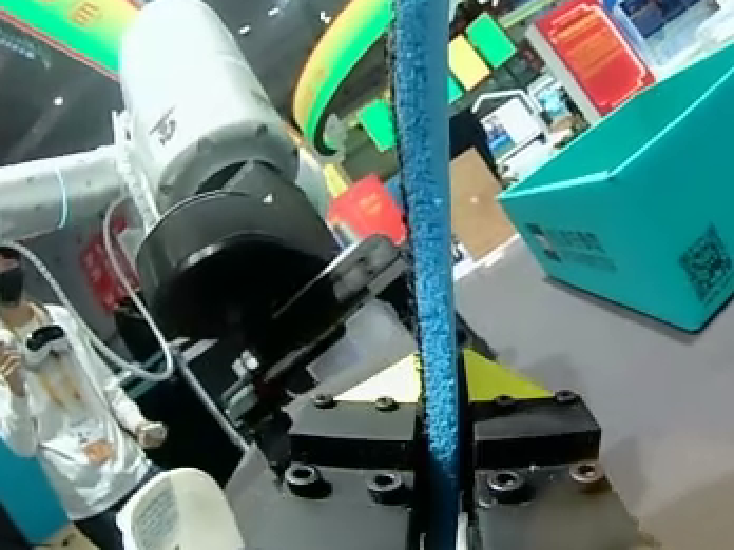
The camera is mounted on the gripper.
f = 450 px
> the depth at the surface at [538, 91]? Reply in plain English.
The camera is separated from the surface at [538, 91] by 661.5 cm.
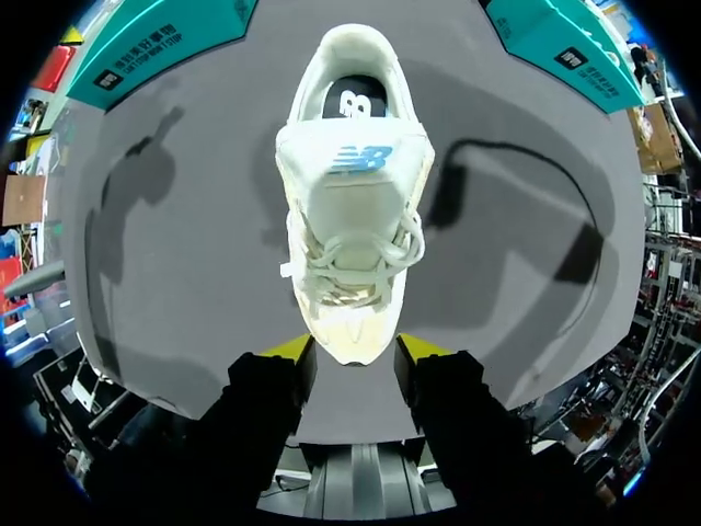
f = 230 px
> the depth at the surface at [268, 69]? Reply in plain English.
The camera is separated from the surface at [268, 69] by 20.7 cm.
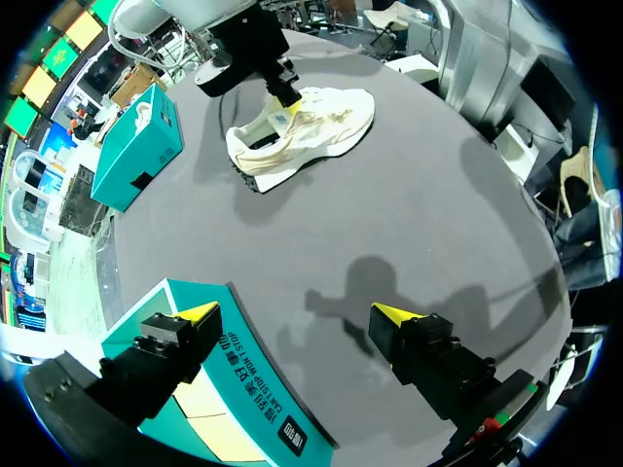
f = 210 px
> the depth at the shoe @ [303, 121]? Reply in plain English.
The camera is separated from the shoe @ [303, 121] by 27.1 cm.
